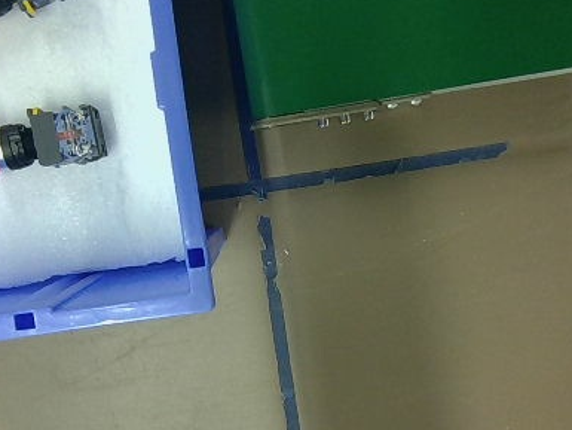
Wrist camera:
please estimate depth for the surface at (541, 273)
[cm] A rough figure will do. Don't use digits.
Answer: fifty-one centimetres
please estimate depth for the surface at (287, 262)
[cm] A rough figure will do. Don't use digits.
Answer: fifty centimetres
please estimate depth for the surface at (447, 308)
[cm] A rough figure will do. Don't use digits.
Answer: fifty-one centimetres
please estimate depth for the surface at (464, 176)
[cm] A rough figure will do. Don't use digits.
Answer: fifty centimetres
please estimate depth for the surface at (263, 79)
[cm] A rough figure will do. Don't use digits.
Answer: forty-three centimetres
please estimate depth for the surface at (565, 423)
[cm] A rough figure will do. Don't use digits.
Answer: fifty-two centimetres
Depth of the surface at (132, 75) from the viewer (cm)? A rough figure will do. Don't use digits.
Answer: forty-six centimetres
